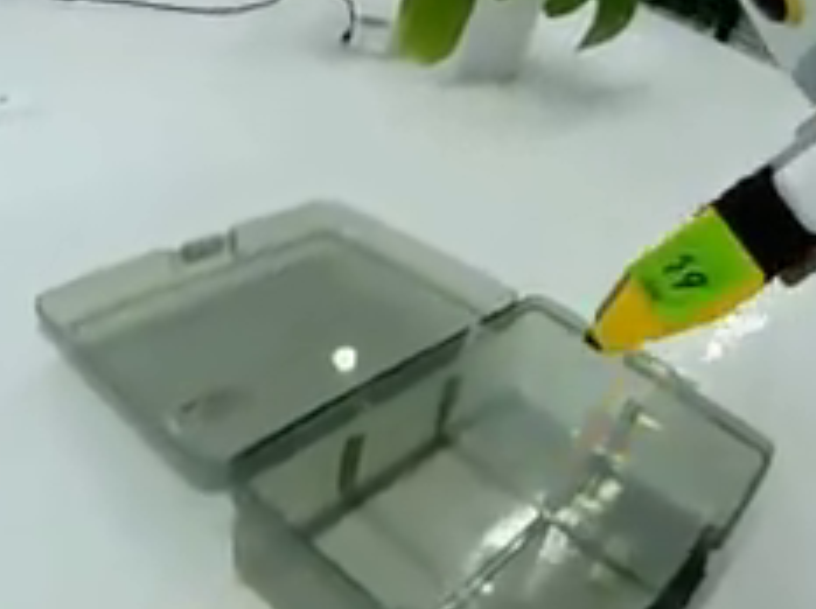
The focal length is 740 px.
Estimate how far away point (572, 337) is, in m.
0.292
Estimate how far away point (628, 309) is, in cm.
20.9
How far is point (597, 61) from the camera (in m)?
0.952
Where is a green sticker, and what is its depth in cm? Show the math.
Pixel: (698, 264)
Endpoints: (651, 303), (741, 243)
Apparent size = √((741 − 651)² + (303 − 243)²) = 108 px
True size ≈ 3.1 cm
Depth = focal length × true size ÷ apparent size = 740 × 3.1 ÷ 108 = 21.2 cm
